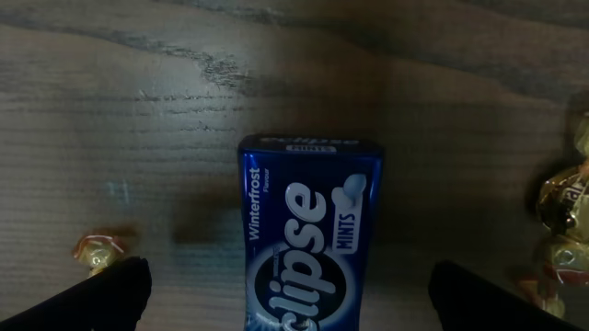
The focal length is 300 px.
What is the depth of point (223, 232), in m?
0.109
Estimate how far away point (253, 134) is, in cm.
10.0
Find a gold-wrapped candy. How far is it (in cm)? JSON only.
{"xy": [99, 252], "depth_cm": 10.7}
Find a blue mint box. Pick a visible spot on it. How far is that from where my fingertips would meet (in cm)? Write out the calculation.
Where the fingertips would meet: pixel (293, 260), depth ≈ 9.9 cm
Blue mint box: pixel (311, 230), depth ≈ 8.0 cm
Forward = object depth − fingertip depth = 8.0 − 9.9 = -1.9 cm
Right of the fingertips ≈ 0.5 cm
Down from the fingertips ≈ -1.4 cm
Distance = √(forward² + right² + down²) = √((-1.9)² + 0.5² + (-1.4)²) = 2.4 cm
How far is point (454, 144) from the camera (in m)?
0.097
